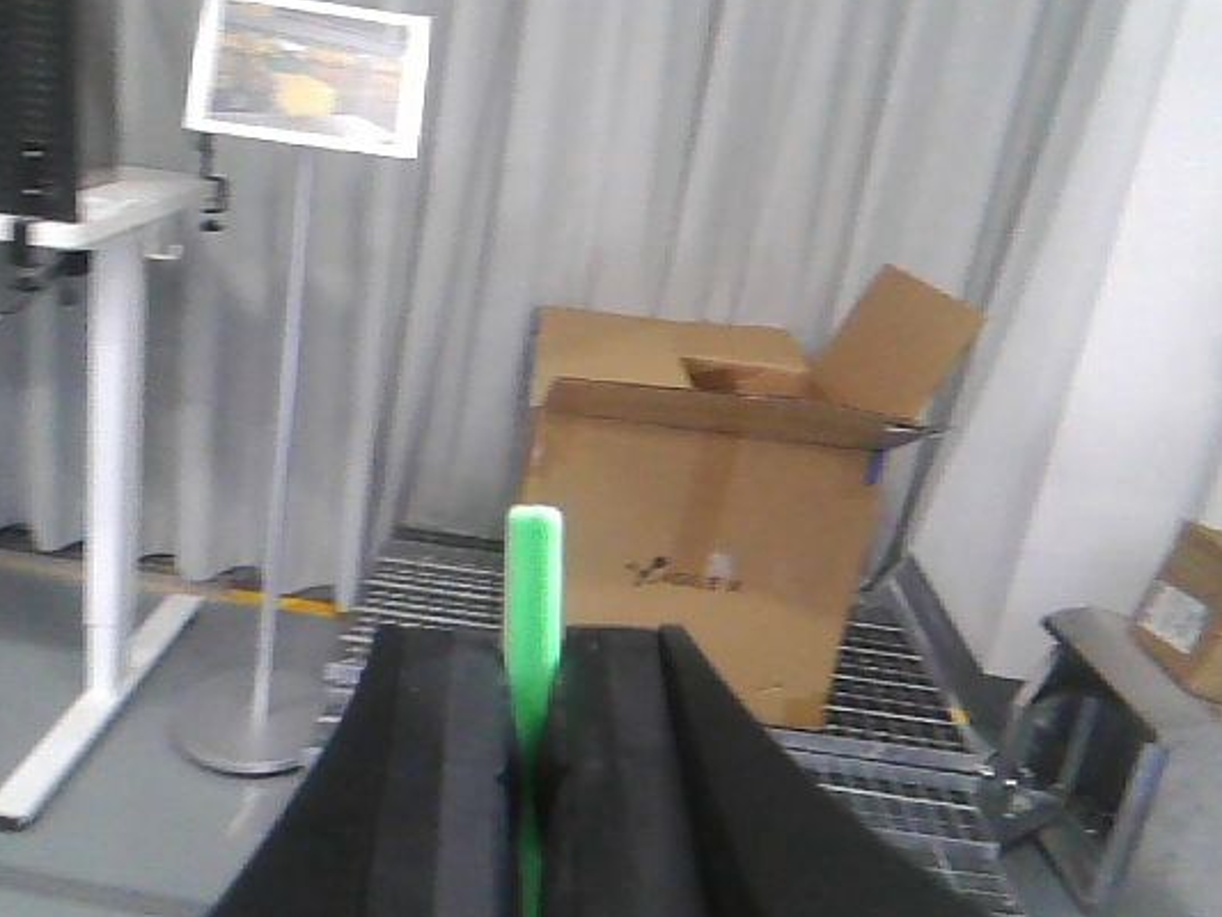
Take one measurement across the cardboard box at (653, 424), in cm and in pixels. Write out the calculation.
Physical size ≈ 51.5 cm
Edges: (534, 377), (875, 513)
Apparent size = √((875 - 534)² + (513 - 377)²) = 367 px
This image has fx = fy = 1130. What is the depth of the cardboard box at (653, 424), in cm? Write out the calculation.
Depth = focal length × physical size / apparent size = 1130 × 51.5 / 367 = 158.6 cm
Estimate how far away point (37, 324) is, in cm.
213.7
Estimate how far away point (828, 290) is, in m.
2.092
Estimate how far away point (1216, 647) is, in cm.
161.4
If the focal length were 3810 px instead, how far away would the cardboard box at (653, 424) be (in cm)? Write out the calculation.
Depth = focal length × physical size / apparent size = 3810 × 51.5 / 367 = 534.6 cm
